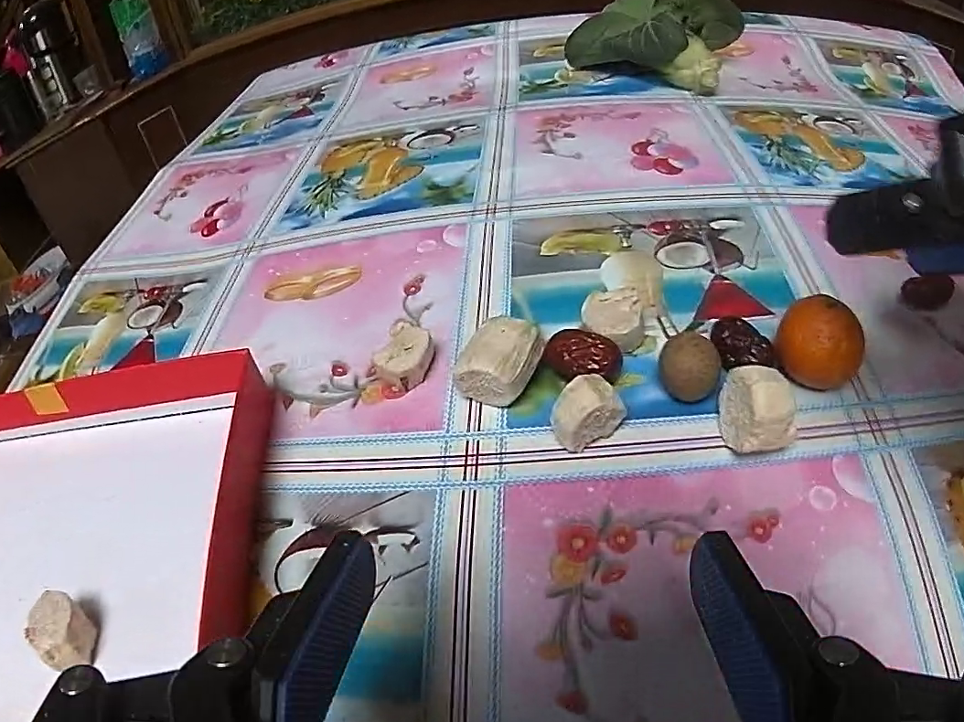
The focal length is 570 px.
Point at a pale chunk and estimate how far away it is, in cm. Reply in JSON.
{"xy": [755, 405], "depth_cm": 15.9}
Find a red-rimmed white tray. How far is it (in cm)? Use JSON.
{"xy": [114, 488], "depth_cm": 18.0}
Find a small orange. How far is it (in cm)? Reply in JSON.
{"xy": [820, 335], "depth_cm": 17.2}
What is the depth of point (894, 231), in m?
0.123
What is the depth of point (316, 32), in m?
1.001
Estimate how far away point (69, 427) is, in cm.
19.9
